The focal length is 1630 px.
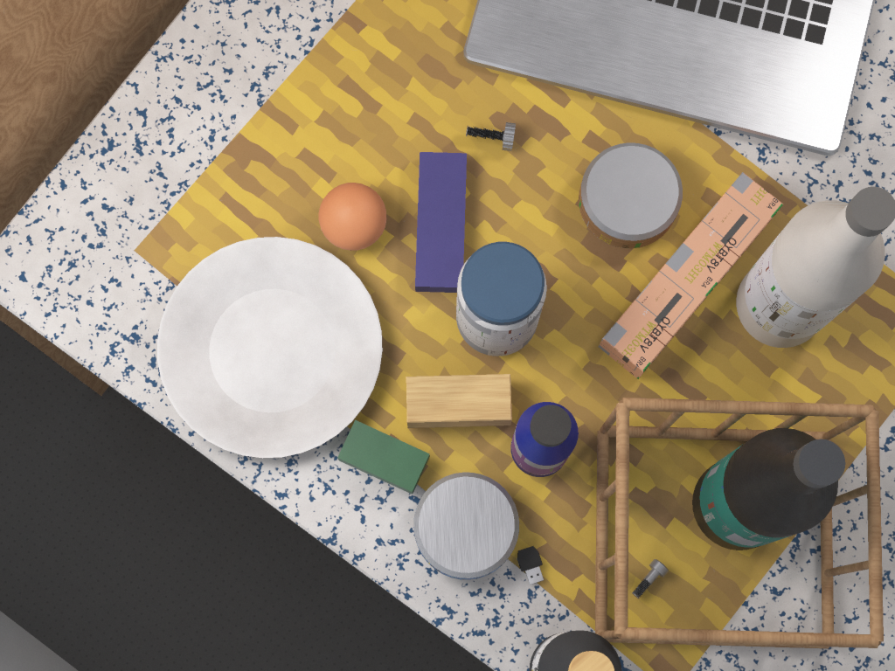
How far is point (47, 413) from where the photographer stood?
2080 millimetres

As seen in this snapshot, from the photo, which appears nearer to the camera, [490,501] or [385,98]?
[490,501]

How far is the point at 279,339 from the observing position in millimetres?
1363

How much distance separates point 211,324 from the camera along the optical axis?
1364mm

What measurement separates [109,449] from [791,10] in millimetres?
1071

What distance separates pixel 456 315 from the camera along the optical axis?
1.345 metres

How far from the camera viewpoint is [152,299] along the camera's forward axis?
1.375m

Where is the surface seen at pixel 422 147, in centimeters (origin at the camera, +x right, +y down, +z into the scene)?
(-2.1, -16.2, 140.0)

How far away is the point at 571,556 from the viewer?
1.334 m

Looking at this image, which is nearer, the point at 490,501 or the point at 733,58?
the point at 490,501

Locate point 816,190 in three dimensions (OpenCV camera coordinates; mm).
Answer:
(317, -124, 1395)

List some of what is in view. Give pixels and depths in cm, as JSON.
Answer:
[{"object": "jar", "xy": [500, 298], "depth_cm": 123.7}]

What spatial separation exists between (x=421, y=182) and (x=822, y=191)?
1.129 ft

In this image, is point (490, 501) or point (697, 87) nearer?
point (490, 501)

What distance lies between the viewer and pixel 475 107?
1407 mm

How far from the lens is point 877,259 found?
1.171 metres

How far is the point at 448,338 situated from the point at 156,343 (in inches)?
9.69

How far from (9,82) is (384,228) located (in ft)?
1.059
